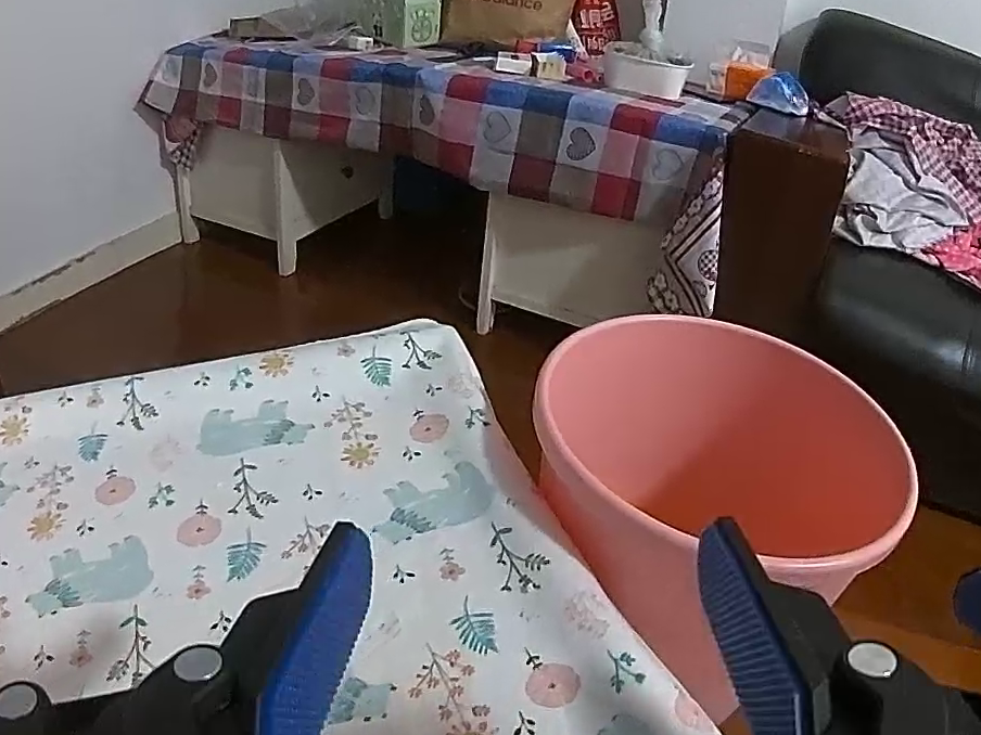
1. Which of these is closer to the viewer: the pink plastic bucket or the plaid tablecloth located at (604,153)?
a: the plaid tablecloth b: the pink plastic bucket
b
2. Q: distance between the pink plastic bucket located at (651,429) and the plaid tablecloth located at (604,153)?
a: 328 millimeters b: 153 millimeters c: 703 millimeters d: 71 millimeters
c
